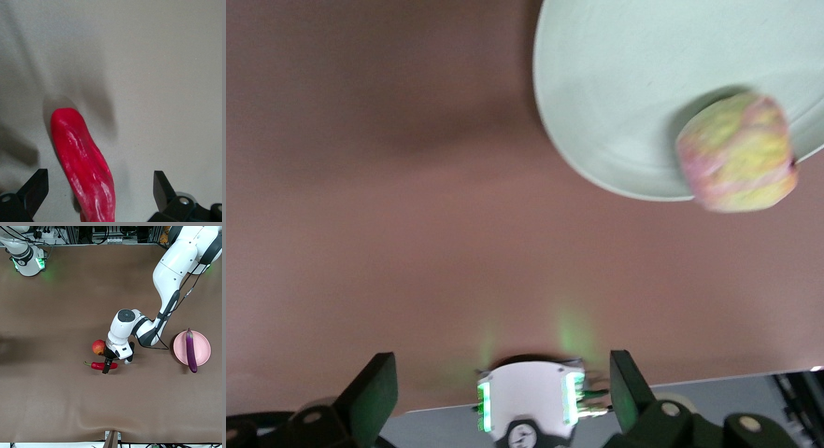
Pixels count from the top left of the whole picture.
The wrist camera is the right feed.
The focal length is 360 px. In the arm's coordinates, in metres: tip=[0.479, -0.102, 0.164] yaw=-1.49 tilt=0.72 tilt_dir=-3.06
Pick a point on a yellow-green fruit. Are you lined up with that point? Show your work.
Yellow-green fruit: pixel (736, 150)
Spot straight below the gripper: (510, 141)
Error right in the picture ≈ 0.139 m
Error up in the picture ≈ 0.031 m (measured parallel to the ground, though from here the point appears below the landing spot)
Picture right, in the arm's axes = (cos(yaw), sin(yaw)) = (cos(-1.49), sin(-1.49)) = (0.081, -0.997)
Picture up, in the arm's axes = (-sin(yaw), cos(yaw)) = (0.997, 0.081)
Move = error right * picture right + error up * picture up = 0.139 * (0.081, -0.997) + 0.031 * (0.997, 0.081) = (0.042, -0.136) m
Goal = tip + move = (0.479, -0.102) + (0.042, -0.136) = (0.521, -0.238) m
Distance to move = sqrt(0.042^2 + (-0.136)^2) = 0.142 m
Lined up (within 0.02 m)? 0.142 >= 0.02, so no
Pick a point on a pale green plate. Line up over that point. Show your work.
Pale green plate: pixel (618, 104)
Spot straight below the gripper: (510, 141)
Error right in the picture ≈ 0.077 m
Error up in the picture ≈ 0.032 m
Picture right, in the arm's axes = (cos(yaw), sin(yaw)) = (cos(-1.49), sin(-1.49)) = (0.081, -0.997)
Picture up, in the arm's axes = (-sin(yaw), cos(yaw)) = (0.997, 0.081)
Move = error right * picture right + error up * picture up = 0.077 * (0.081, -0.997) + 0.032 * (0.997, 0.081) = (0.038, -0.074) m
Goal = tip + move = (0.479, -0.102) + (0.038, -0.074) = (0.517, -0.176) m
Distance to move = sqrt(0.038^2 + (-0.074)^2) = 0.083 m
Lined up before the move (within 0.02 m)? 0.083 >= 0.02, so no
